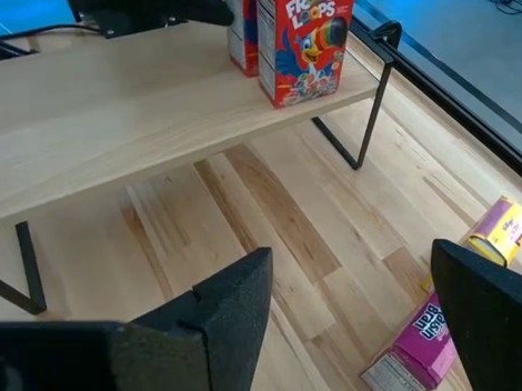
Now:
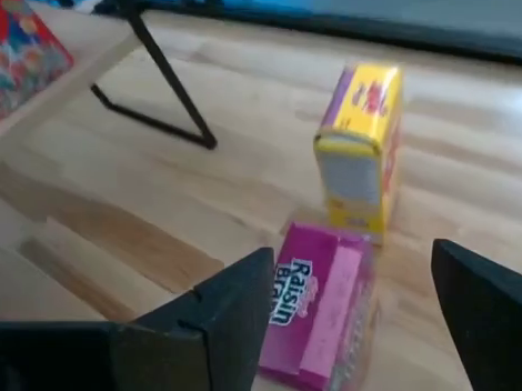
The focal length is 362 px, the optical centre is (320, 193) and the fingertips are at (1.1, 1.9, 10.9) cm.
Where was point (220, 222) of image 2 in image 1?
[343, 227]
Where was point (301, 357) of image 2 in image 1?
[433, 360]
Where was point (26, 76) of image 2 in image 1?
[312, 90]
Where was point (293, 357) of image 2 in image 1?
[428, 358]
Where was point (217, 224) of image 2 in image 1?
[341, 228]
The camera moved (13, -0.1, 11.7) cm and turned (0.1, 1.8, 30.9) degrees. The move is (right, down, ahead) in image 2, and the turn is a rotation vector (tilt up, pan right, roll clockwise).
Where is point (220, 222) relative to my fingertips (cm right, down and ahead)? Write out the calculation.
In image 1: (343, 227)
Lens distortion: small
With the camera's turn undone = (343, 227) rotated by (-0.1, -1.8, -30.9) degrees = (346, 214)
Parallax in x = 346 - 220 = 126 px
Pixels from centre = 346 - 320 = 26 px
Depth = (focal length * move right - pixels from centre * move ahead) / parallax = (362 * 13 - 26 * 11.7) / 126 = (4706 - 304.2) / 126 = 4401.8 / 126 = 34.9 cm
Right of the camera = (x - centre x) * depth / focal length = (220 - 320) * 34.9 / 362 = -9.6 cm
Down from the camera = (y - centre y) * depth / focal length = (222 - 193) * 34.9 / 362 = 2.8 cm
From the fingertips = (right, down, depth) - fingertips = (-9.6, 2.8, 34.9) - (1.1, 1.9, 10.9) = (-10.7, 0.9, 24.0) cm
Would the fingertips close on that exact spot? no
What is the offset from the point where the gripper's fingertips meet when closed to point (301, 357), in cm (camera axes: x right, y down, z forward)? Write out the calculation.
In image 1: (433, 360)
Lens distortion: small
With the camera's turn undone = (433, 360) rotated by (-0.1, -1.8, -30.9) degrees = (490, 281)
Parallax in x = 490 - 301 = 189 px
Pixels from centre = 490 - 320 = 170 px
Depth = (focal length * move right - pixels from centre * move ahead) / parallax = (362 * 13 - 170 * 11.7) / 189 = (4706 - 1989) / 189 = 2717 / 189 = 14.4 cm
Right of the camera = (x - centre x) * depth / focal length = (301 - 320) * 14.4 / 362 = -0.8 cm
Down from the camera = (y - centre y) * depth / focal length = (357 - 193) * 14.4 / 362 = 6.5 cm
From the fingertips = (right, down, depth) - fingertips = (-0.8, 6.5, 14.4) - (1.1, 1.9, 10.9) = (-1.9, 4.6, 3.5) cm
Would the fingertips close on that exact spot? no
